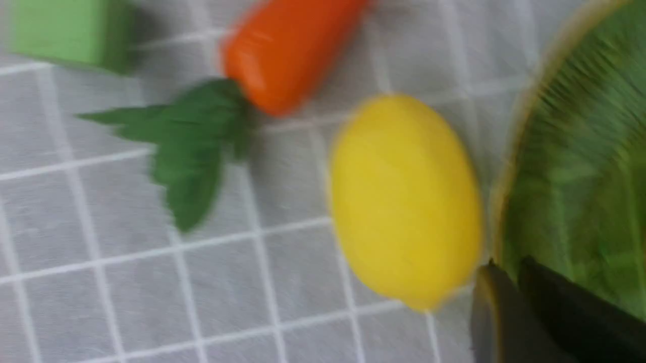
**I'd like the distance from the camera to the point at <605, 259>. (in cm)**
24.6 cm or so.

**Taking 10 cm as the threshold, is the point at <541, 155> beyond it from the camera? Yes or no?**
Yes.

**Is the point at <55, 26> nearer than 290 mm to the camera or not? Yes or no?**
Yes.

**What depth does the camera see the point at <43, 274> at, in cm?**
It's about 22.7 cm away.

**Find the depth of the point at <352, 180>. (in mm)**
Roughly 200 mm from the viewpoint.

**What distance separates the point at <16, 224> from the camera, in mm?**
Its depth is about 224 mm.

